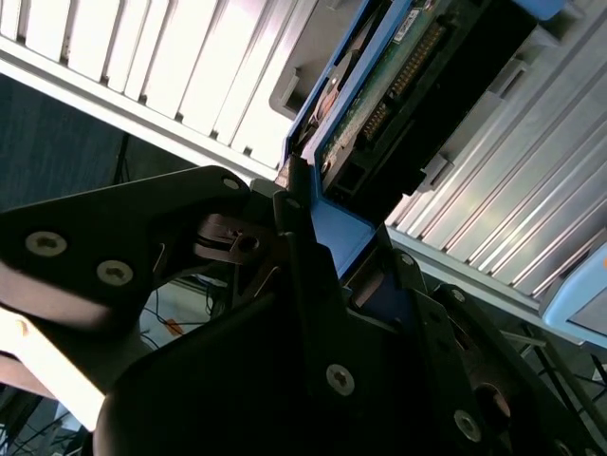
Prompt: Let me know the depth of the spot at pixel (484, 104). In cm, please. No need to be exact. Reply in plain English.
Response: Close to 38 cm.

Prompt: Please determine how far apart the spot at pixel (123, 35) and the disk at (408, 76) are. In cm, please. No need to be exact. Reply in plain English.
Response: About 34 cm, straight-line.

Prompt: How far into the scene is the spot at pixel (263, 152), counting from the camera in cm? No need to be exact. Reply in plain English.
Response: Roughly 41 cm from the viewpoint.

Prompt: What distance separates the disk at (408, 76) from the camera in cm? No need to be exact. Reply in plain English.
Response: Roughly 12 cm.

